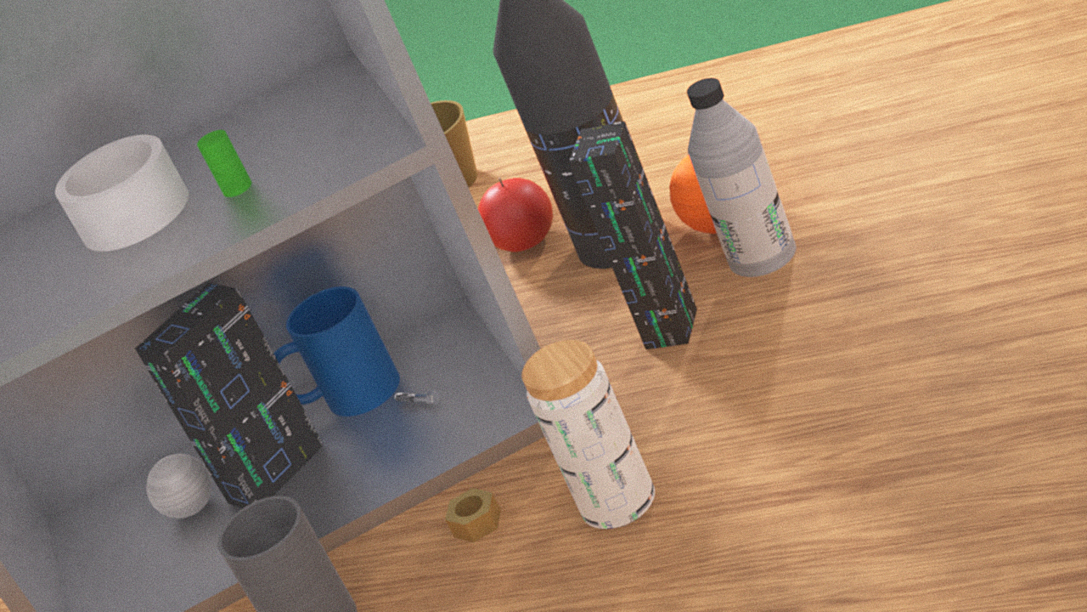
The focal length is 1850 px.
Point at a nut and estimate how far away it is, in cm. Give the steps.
Position in the image: (473, 515)
Edge pixels: (450, 528), (496, 501)
Span in the image = √((496 − 450)² + (528 − 501)²) = 53 px
True span ≈ 4.3 cm
Depth = focal length × true span ÷ span in the image = 1850 × 4.3 ÷ 53 = 150.1 cm
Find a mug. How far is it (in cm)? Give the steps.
Position in the image: (340, 352)
Edge pixels: (304, 300), (362, 413)
Span in the image = √((362 − 304)² + (413 − 300)²) = 127 px
True span ≈ 11.7 cm
Depth = focal length × true span ÷ span in the image = 1850 × 11.7 ÷ 127 = 170.4 cm
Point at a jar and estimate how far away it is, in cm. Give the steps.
Position in the image: (588, 434)
Edge pixels: (548, 345), (628, 523)
Span in the image = √((628 − 548)² + (523 − 345)²) = 195 px
True span ≈ 15.6 cm
Depth = focal length × true span ÷ span in the image = 1850 × 15.6 ÷ 195 = 148.0 cm
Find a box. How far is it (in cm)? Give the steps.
Position in the image: (633, 235)
Edge pixels: (603, 248), (664, 225)
Span in the image = √((664 − 603)² + (248 − 225)²) = 65 px
True span ≈ 5.8 cm
Depth = focal length × true span ÷ span in the image = 1850 × 5.8 ÷ 65 = 165.1 cm
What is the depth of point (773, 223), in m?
1.640
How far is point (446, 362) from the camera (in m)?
1.699
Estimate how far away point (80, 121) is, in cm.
157.3
